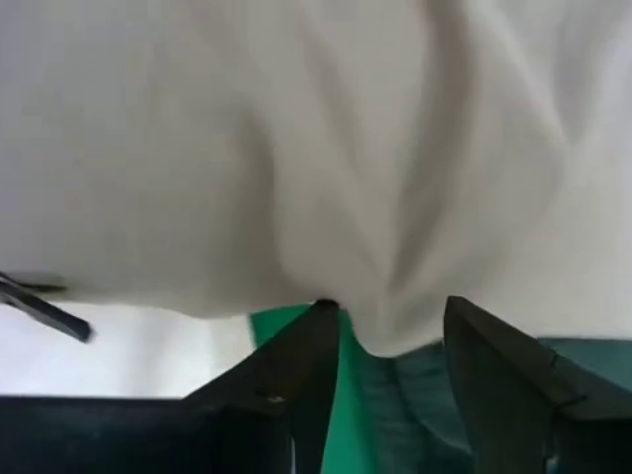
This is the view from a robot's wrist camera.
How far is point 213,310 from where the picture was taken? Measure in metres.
That's 0.171 m.
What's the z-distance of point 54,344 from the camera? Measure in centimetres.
I'd say 15.8 cm.
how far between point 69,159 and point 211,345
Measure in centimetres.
~8.6 cm
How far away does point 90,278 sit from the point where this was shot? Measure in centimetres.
The camera is 16.2 cm from point 90,278.
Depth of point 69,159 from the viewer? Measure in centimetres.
15.9 cm from the camera.
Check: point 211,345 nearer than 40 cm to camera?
yes
